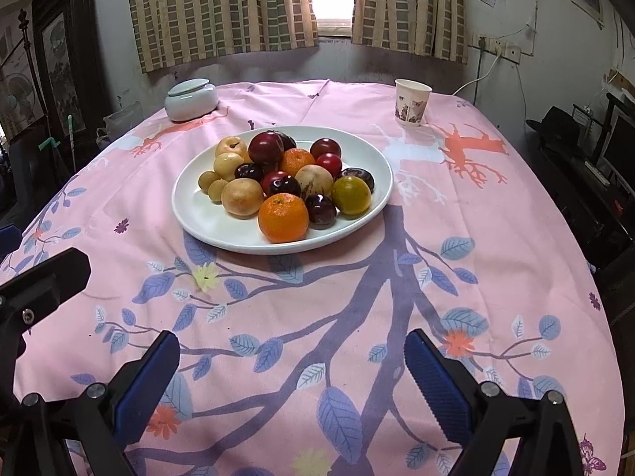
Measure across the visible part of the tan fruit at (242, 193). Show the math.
Actual size ≈ 4.0 cm
Edge pixels: (242, 178), (242, 216)
Size in pixels = 216 - 178 = 38 px
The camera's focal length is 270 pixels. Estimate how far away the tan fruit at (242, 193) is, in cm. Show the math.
Distance = focal length × actual size / size in pixels = 270 × 4.0 / 38 = 28.4 cm
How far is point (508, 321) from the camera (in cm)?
17.4
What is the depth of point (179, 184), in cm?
29.9
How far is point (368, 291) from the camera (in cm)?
21.7
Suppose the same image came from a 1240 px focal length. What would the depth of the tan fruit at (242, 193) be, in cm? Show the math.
Distance = focal length × actual size / size in pixels = 1240 × 4.0 / 38 = 130.5 cm
